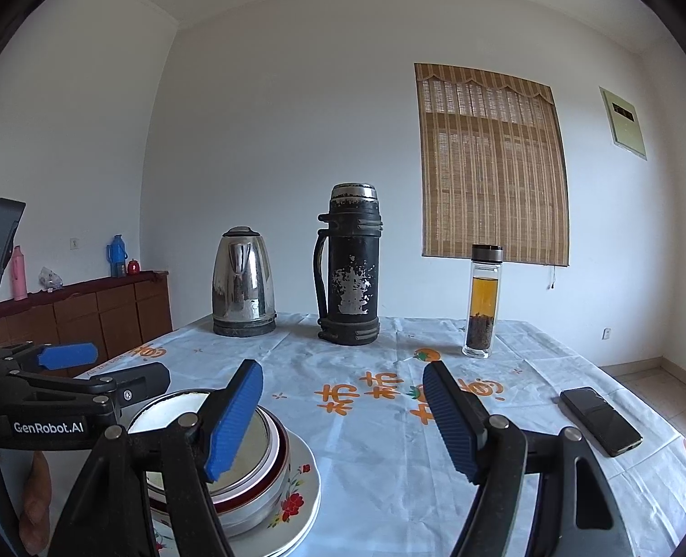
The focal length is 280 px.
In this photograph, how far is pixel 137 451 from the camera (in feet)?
0.20

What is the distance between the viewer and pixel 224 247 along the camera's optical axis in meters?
0.59

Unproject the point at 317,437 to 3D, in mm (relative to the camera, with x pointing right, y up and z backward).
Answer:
(-28, -175, -270)

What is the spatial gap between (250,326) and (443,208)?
1574 mm

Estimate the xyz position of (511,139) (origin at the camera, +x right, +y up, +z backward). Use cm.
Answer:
(122.5, 102.6, -157.9)

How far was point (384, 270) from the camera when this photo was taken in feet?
6.03

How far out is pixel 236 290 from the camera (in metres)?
0.60

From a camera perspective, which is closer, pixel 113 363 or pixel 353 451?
pixel 353 451

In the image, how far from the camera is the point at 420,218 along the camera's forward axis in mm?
1764

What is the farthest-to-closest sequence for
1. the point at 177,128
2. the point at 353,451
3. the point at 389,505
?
the point at 177,128 > the point at 353,451 > the point at 389,505

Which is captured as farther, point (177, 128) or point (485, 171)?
point (177, 128)

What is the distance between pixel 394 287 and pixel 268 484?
5.798ft

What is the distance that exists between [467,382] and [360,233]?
33.4 cm

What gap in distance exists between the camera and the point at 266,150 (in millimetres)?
1851

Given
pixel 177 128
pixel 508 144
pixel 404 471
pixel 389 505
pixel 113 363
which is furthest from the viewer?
pixel 177 128

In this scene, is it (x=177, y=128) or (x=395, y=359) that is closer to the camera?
(x=395, y=359)

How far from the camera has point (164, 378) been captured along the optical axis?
132 mm

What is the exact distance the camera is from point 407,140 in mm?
1690

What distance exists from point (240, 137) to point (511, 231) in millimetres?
2118

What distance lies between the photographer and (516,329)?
0.64 meters

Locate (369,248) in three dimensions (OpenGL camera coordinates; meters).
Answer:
(0.054, 0.059, -0.554)

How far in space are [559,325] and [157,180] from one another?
365.0cm

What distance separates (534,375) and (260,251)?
62.2 cm
